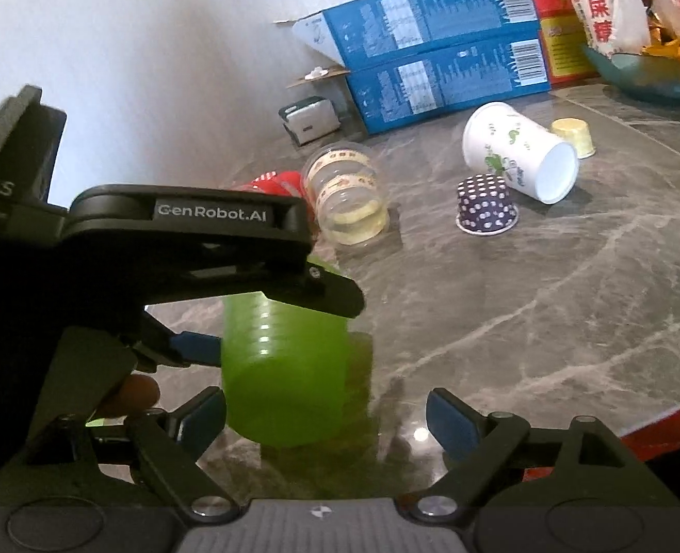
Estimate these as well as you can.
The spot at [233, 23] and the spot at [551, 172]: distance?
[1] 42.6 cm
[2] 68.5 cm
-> 2
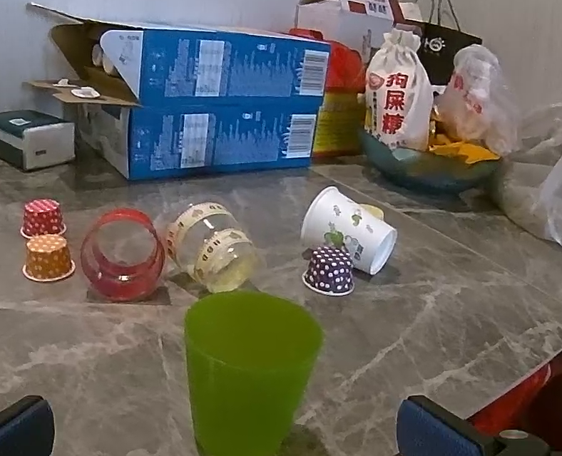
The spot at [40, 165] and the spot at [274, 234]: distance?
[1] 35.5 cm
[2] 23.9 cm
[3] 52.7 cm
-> 1
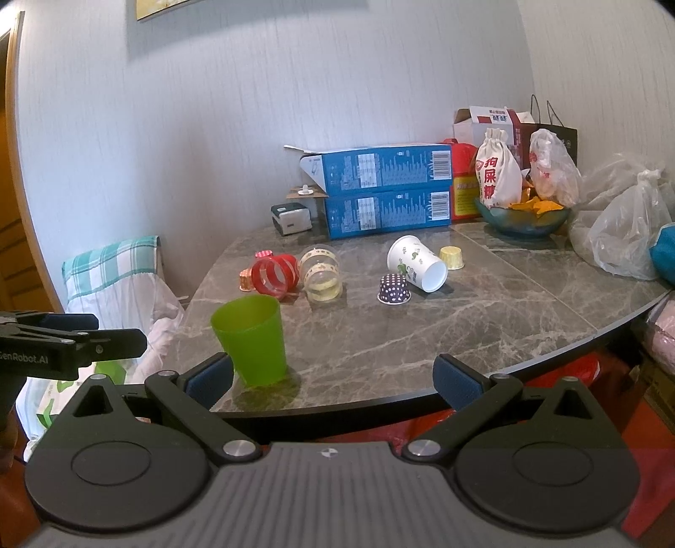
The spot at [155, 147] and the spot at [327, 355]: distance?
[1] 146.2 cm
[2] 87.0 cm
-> 2
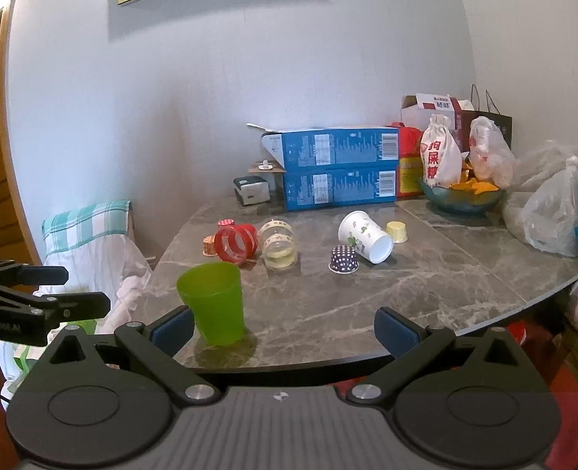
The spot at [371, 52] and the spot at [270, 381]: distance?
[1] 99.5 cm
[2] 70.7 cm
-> 1
